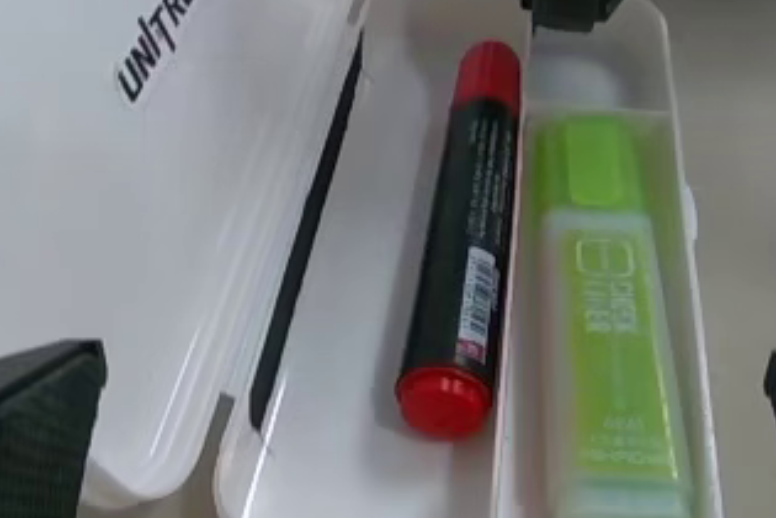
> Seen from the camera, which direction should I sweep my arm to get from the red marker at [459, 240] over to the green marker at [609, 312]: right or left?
right
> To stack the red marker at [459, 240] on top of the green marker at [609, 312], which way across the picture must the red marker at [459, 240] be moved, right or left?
right
